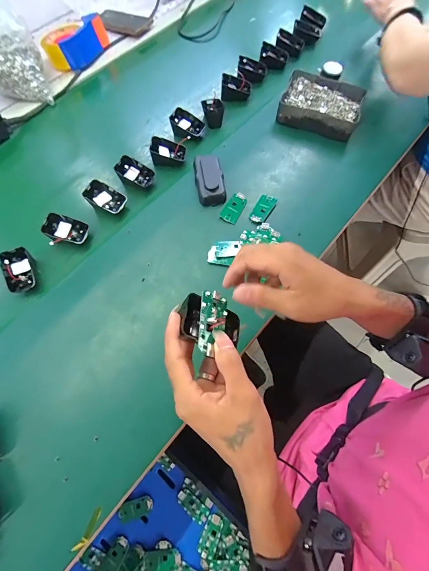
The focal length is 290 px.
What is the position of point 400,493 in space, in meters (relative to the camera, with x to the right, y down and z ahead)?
(0.157, 0.177, 0.246)

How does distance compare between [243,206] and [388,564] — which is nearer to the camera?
[388,564]

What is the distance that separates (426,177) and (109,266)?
749 mm

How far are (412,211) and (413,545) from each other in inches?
29.85

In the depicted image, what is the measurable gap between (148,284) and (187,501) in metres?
0.414

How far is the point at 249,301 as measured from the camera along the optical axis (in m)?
0.285

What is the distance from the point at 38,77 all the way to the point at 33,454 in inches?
29.88

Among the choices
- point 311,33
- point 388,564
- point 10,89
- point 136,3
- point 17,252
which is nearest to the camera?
point 388,564

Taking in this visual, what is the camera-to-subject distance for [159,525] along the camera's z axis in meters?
0.531

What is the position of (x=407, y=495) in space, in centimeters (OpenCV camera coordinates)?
(15.8, 17.3, 23.8)

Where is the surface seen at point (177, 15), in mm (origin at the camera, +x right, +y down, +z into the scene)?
(-104, -762, 817)

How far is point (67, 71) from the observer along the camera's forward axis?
717 mm

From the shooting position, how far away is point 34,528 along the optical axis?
0.349 meters

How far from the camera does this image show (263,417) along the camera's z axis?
245mm

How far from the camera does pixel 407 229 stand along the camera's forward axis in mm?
816

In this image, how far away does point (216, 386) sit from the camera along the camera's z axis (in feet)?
0.935

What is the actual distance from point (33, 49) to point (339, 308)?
0.839 metres

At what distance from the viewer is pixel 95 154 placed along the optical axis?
822 mm

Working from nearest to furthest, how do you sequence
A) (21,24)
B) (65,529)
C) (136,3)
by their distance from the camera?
(65,529) → (21,24) → (136,3)

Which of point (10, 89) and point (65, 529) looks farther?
point (10, 89)

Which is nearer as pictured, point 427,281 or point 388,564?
point 388,564

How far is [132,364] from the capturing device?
1.413 feet

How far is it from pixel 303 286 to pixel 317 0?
54.70 inches
